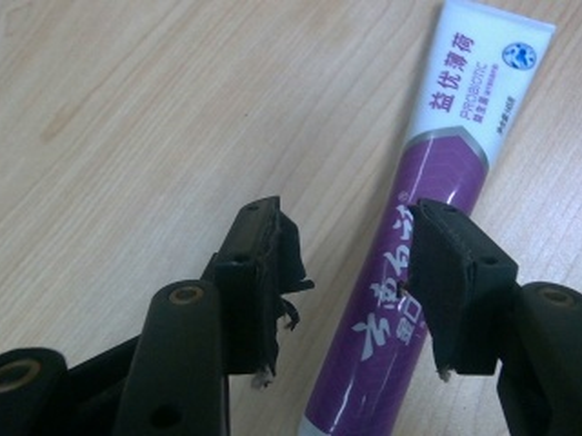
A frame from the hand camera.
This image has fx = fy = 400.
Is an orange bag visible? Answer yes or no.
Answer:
no
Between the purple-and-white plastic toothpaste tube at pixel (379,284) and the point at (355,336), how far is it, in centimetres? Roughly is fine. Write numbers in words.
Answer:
two centimetres
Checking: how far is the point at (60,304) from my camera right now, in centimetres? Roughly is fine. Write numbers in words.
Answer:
eighteen centimetres
